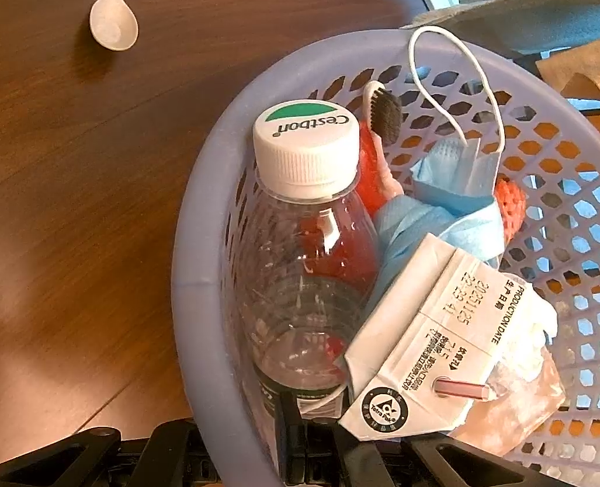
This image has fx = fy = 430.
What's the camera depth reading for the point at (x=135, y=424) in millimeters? ~234mm
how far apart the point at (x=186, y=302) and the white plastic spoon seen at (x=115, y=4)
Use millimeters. ~237mm
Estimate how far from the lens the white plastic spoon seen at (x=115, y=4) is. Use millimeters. ~235mm
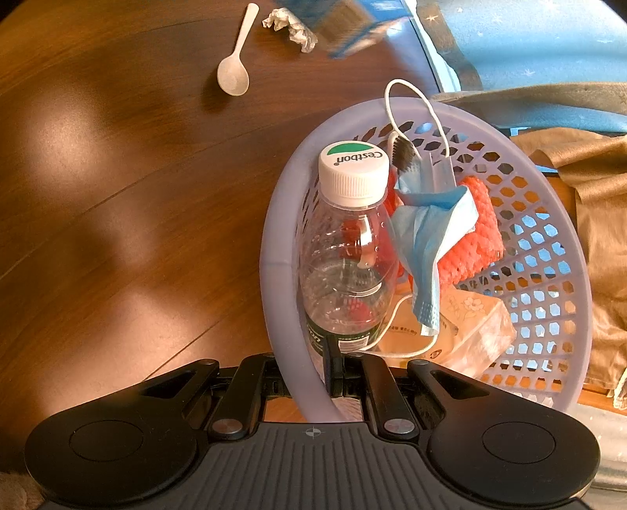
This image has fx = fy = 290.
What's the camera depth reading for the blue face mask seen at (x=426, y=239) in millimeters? ~131mm
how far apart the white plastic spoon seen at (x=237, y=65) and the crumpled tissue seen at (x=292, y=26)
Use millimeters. ~87mm
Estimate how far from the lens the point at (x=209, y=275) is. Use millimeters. ~243mm
